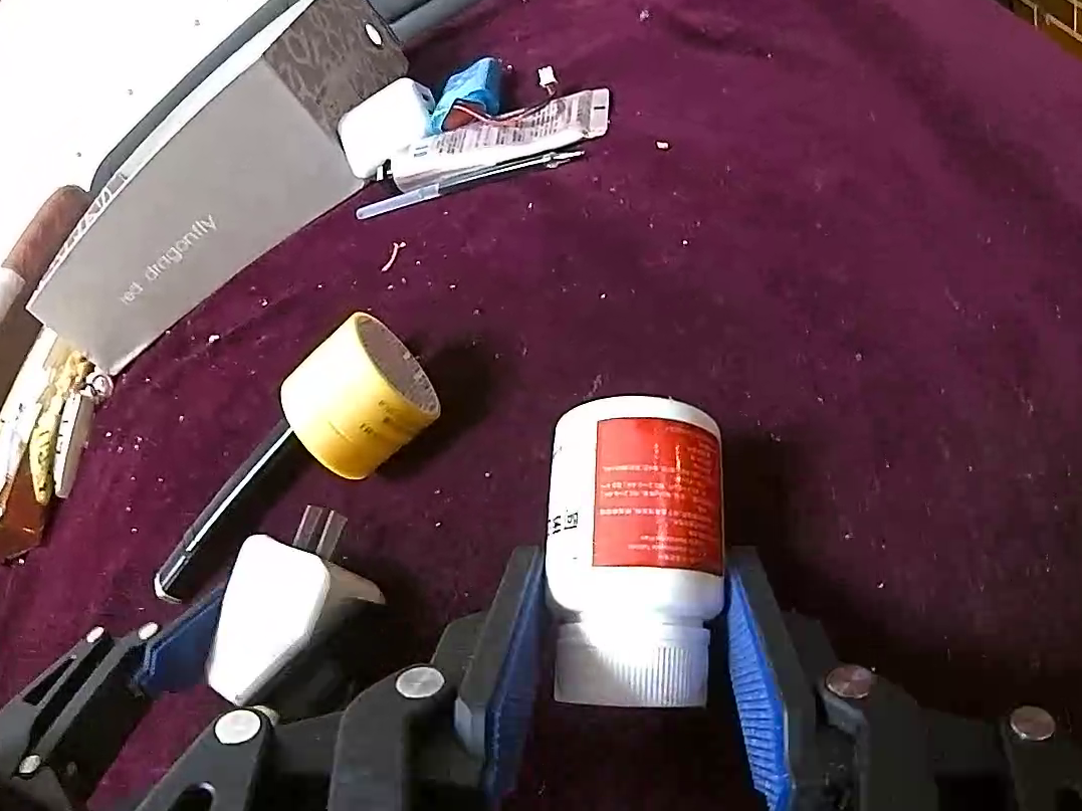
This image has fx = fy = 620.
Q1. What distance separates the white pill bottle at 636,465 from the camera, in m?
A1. Its depth is about 0.107 metres.

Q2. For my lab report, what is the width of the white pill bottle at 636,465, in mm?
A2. Approximately 31 millimetres.

